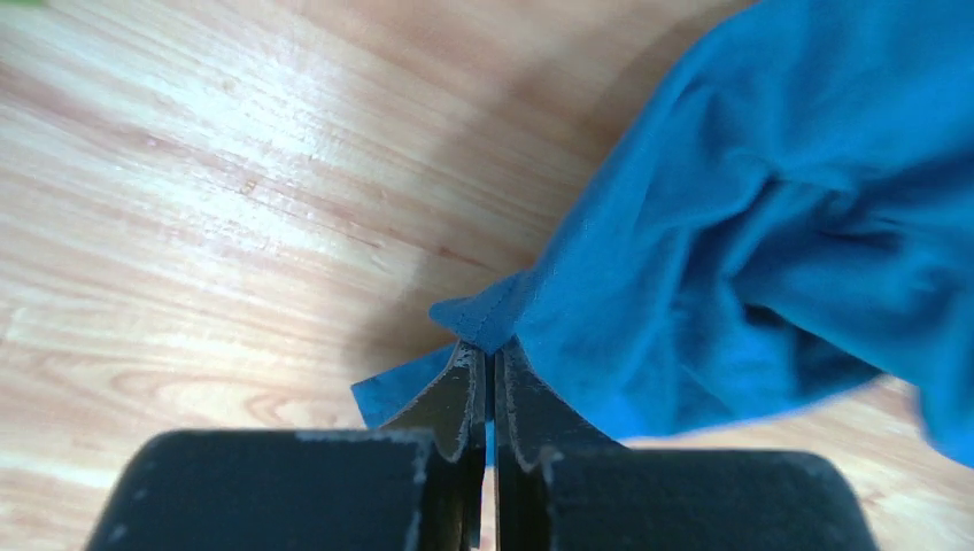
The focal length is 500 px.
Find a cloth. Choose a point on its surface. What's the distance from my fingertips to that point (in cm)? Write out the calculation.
Where the fingertips would meet: at (491, 338), depth ≈ 14.9 cm
Cloth: at (747, 230), depth ≈ 18.0 cm
Ahead = object depth - fingertip depth = 18.0 - 14.9 = 3.1 cm
Right of the fingertips ≈ 9.3 cm
Down from the fingertips ≈ -3.6 cm
Total distance = √(ahead² + right² + down²) = √(3.1² + 9.3² + (-3.6)²) = 10.4 cm
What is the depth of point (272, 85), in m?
0.137
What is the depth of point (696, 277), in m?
0.188
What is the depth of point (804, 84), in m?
0.166
